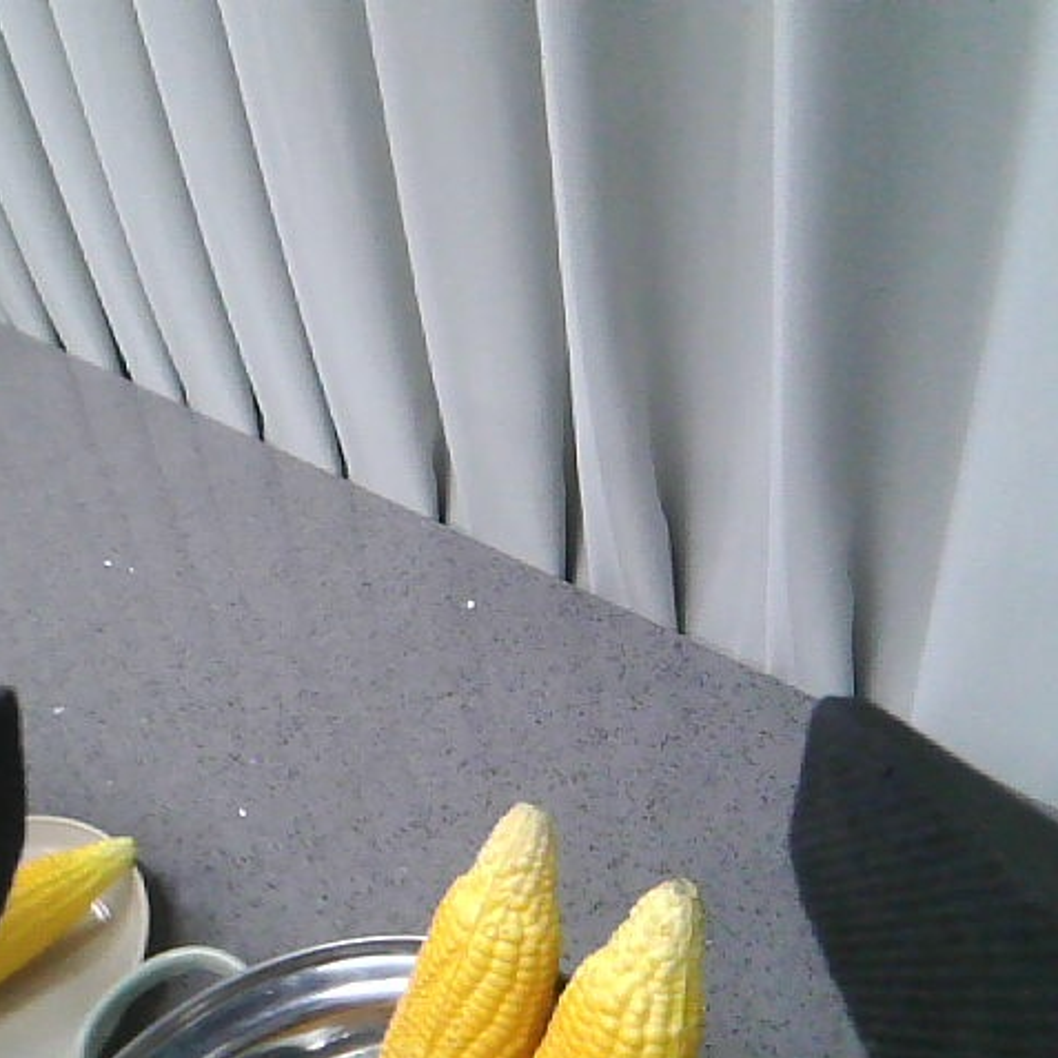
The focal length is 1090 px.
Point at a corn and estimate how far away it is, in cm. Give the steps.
Pixel: (477, 1003)
Endpoints: (432, 925), (558, 975)
Span in the image = sqrt((558 - 432)**2 + (975 - 925)**2) = 136 px
Real span ~ 4.1 cm
Distance = focal length * real span / span in the image = 1090 * 4.1 / 136 = 32.9 cm
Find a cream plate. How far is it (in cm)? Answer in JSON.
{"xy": [29, 1019], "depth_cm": 53.9}
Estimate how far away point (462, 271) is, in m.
0.67
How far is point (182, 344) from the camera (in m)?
1.04
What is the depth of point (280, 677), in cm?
73.3
